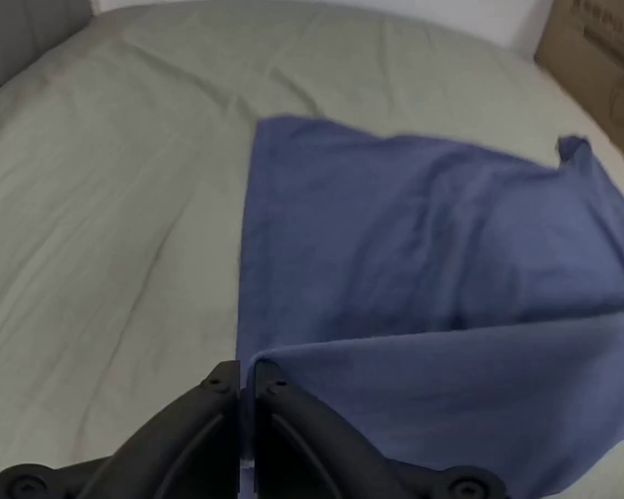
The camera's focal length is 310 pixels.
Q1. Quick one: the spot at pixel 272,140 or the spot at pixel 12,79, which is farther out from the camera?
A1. The spot at pixel 12,79.

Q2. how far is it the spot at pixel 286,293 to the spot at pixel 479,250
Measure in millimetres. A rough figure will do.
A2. 175 mm.

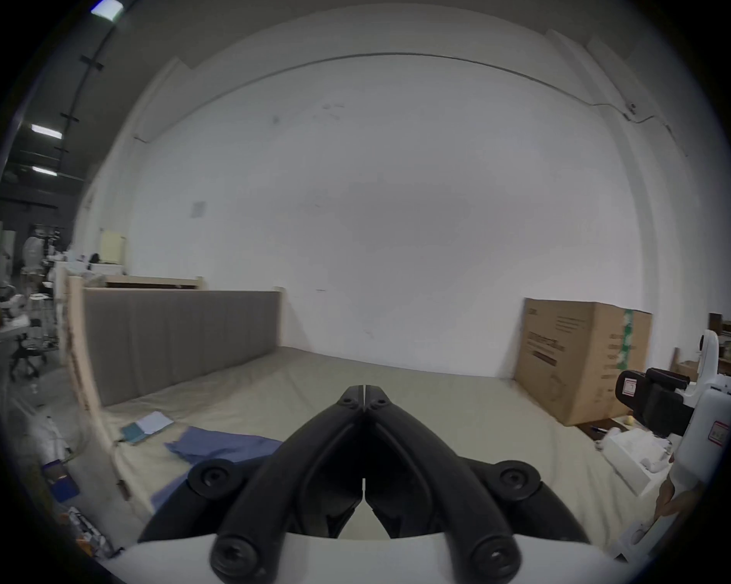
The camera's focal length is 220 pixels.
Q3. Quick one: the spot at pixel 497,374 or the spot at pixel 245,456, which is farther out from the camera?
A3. The spot at pixel 497,374.

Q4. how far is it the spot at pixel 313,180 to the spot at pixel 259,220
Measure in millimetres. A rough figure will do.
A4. 494 mm.

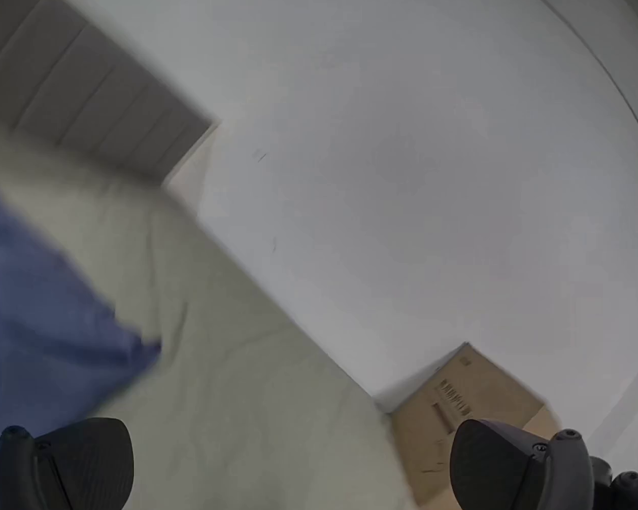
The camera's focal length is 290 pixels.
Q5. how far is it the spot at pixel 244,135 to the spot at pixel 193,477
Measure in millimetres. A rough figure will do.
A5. 1280 mm.

